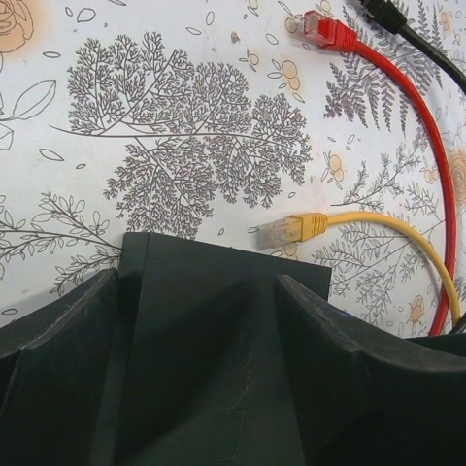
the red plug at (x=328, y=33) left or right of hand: right
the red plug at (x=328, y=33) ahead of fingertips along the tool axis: 141 millimeters
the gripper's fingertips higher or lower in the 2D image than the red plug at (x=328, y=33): lower
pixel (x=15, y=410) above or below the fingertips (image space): below
